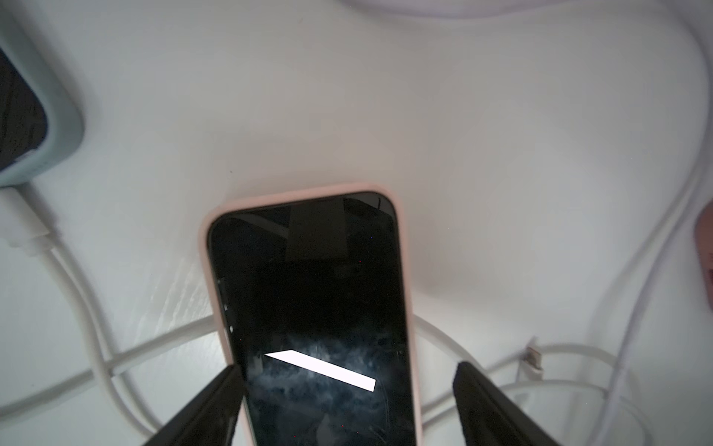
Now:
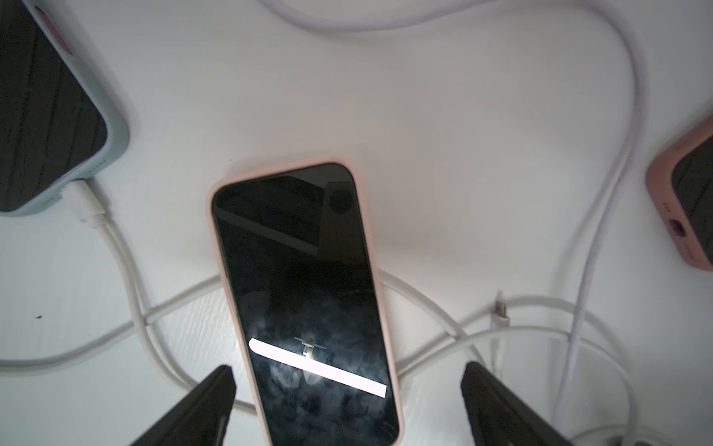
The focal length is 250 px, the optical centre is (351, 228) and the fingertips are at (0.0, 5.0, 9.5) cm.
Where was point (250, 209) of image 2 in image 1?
[254, 244]
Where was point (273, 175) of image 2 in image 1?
[292, 202]
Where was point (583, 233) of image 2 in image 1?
[628, 277]
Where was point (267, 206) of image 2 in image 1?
[277, 240]
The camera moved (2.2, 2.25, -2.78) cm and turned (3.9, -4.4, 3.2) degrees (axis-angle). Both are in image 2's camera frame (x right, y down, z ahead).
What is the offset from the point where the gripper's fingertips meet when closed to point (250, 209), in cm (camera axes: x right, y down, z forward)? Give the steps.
Match in image 1: (254, 244)
Lens distortion: small
Without the rotation = (254, 244) rotated by (-3.9, 4.4, -3.2) degrees = (276, 265)
Shift in y = 265 - 209 = 56 px
Pixels from centre = 265 - 228 = 37 px
Depth = (focal length * move down - pixels from centre * move ahead) / shift = (250 * 2.25 - 37 * (-2.78)) / 56 = (562.5 - (-102.86)) / 56 = 665.36 / 56 = 11.9 cm
Right of the camera = (x - centre x) * depth / focal length = (250 - 351) * 11.9 / 250 = -4.8 cm
Down from the camera = (y - centre y) * depth / focal length = (209 - 228) * 11.9 / 250 = -0.9 cm
Offset = (right, down, depth) - fingertips = (-4.8, -0.9, 11.9) - (0.0, 5.0, 9.5) = (-4.8, -5.9, 2.4) cm
Between the fingers? no
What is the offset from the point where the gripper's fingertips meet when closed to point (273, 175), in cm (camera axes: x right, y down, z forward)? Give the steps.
Match in image 1: (292, 202)
Lens distortion: small
Without the rotation = (292, 202) rotated by (-3.9, 4.4, -3.2) degrees = (311, 222)
Shift in y = 222 - 175 = 47 px
Pixels from centre = 222 - 228 = -6 px
Depth = (focal length * move down - pixels from centre * move ahead) / shift = (250 * 2.25 - (-6) * (-2.78)) / 47 = (562.5 - 16.68) / 47 = 545.82 / 47 = 11.6 cm
Right of the camera ≈ -3.7 cm
Down from the camera ≈ -2.3 cm
Offset = (right, down, depth) - fingertips = (-3.7, -2.3, 11.6) - (0.0, 5.0, 9.5) = (-3.7, -7.3, 2.1) cm
Between the fingers? no
